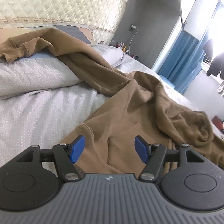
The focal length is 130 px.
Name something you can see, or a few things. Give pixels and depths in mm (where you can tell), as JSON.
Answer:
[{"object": "hoodie", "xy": [127, 110]}, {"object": "pillow", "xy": [15, 77], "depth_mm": 238}, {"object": "bed", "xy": [24, 117], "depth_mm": 240}]

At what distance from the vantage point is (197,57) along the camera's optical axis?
1.754 m

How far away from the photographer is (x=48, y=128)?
0.251 meters

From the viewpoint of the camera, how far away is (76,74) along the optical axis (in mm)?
407

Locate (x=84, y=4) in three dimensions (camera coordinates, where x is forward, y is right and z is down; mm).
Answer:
(656, -187, -737)

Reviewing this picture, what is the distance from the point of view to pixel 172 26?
4.035ft

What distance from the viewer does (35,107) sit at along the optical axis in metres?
0.272

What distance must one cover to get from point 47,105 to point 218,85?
2.609 metres

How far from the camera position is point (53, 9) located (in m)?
0.515

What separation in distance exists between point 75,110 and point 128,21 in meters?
1.471

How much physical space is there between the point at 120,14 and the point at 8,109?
129.0 cm

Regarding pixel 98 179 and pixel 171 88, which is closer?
pixel 98 179

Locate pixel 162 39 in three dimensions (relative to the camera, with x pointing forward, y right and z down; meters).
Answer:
(1.359, 0.630, -0.904)

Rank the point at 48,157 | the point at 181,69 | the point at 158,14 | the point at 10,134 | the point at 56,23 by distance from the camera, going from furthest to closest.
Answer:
the point at 181,69 > the point at 158,14 > the point at 56,23 > the point at 10,134 > the point at 48,157

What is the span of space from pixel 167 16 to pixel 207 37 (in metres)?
1.003

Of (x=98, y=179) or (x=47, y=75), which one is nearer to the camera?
(x=98, y=179)

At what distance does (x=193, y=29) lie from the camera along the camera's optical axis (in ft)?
5.251

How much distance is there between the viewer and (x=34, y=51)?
29.1cm
